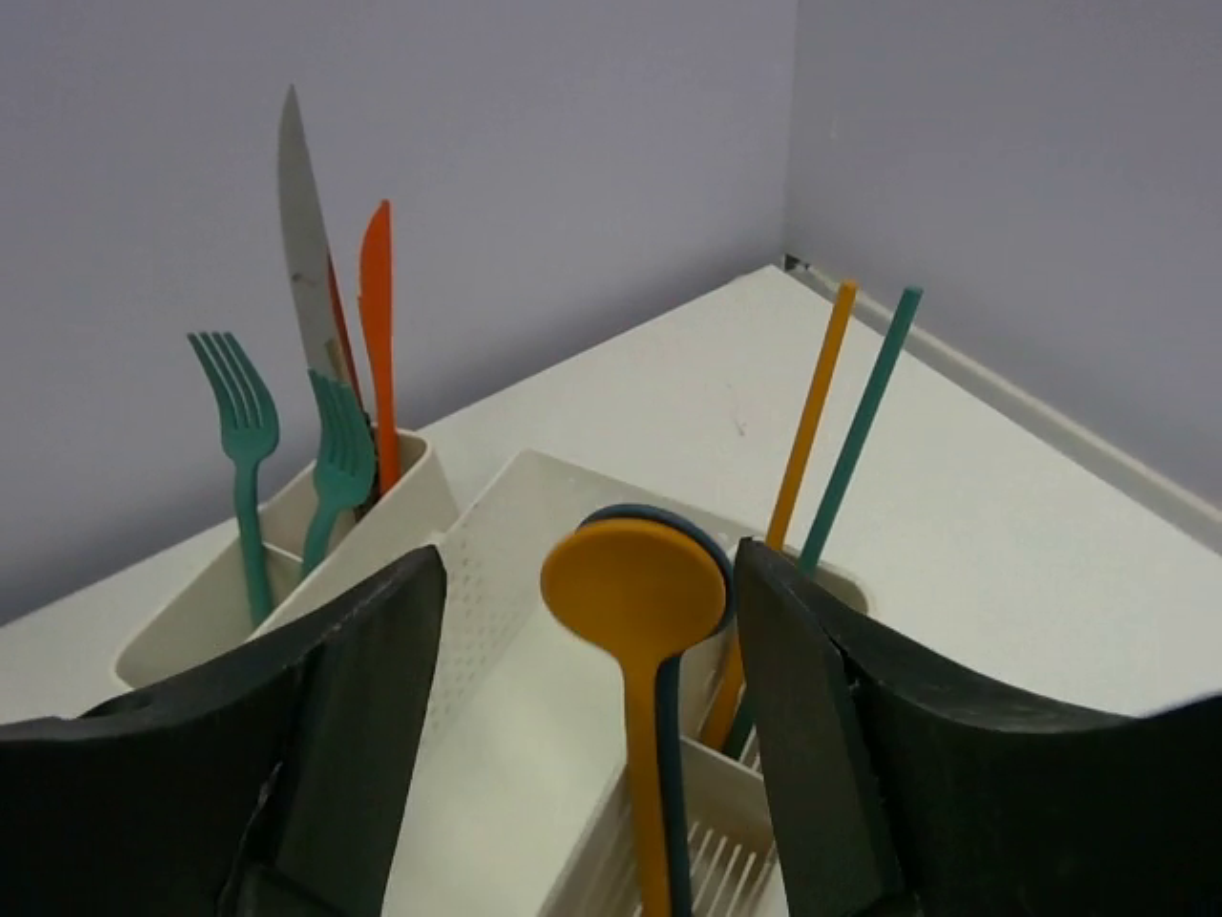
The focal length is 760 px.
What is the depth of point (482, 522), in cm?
31.6
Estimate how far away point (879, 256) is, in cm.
51.9
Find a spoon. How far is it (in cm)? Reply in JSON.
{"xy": [634, 587], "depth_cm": 16.9}
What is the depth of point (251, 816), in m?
0.072
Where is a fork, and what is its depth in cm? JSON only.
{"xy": [346, 467], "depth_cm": 24.6}
